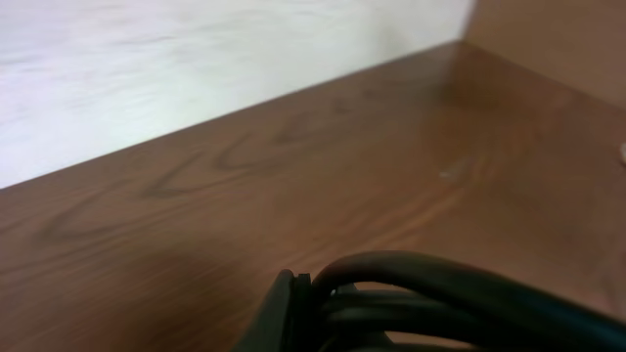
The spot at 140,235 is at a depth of 353 millimetres.
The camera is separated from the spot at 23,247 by 328 millimetres.
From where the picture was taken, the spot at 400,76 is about 698 millimetres away.
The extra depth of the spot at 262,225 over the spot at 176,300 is 75 millimetres.
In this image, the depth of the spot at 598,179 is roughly 507 millimetres.
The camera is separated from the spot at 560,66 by 746 millimetres.
